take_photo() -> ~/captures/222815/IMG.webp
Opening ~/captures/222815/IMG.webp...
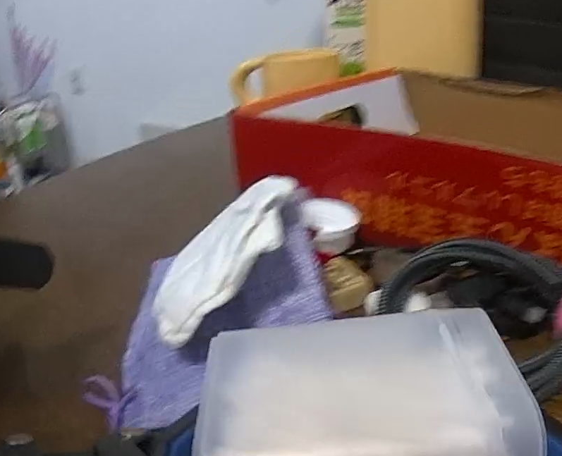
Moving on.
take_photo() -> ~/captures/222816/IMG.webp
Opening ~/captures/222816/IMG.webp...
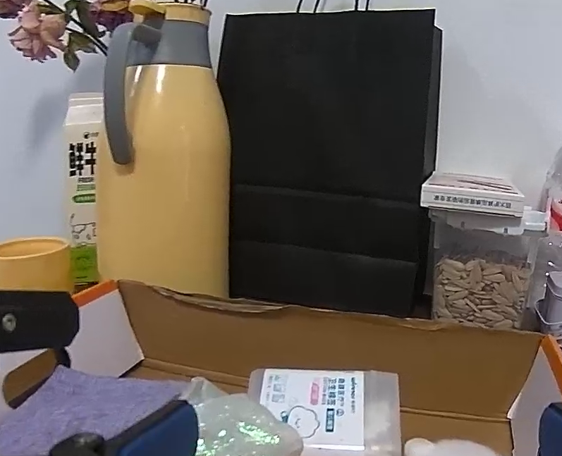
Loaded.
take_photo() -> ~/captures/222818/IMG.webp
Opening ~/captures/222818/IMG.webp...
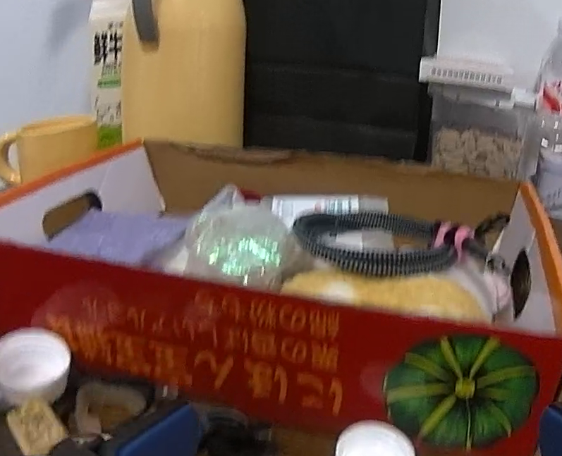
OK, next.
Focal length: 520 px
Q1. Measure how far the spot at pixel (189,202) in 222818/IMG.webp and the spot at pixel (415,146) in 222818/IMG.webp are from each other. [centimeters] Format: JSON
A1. {"result_cm": 26.4}

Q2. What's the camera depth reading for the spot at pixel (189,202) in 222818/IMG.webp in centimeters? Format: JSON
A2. {"result_cm": 46.1}

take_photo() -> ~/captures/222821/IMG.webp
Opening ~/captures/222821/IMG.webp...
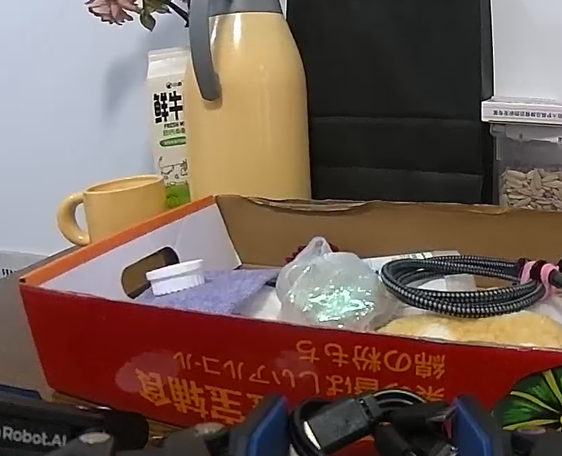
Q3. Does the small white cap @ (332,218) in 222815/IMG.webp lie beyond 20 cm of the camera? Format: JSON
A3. {"result": true}

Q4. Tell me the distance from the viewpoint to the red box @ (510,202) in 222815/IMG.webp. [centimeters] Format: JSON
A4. {"result_cm": 23.2}

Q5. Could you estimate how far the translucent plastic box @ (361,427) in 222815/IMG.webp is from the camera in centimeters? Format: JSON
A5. {"result_cm": 10.1}

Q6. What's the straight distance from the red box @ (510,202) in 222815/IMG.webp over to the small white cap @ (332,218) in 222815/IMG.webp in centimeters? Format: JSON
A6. {"result_cm": 9.4}

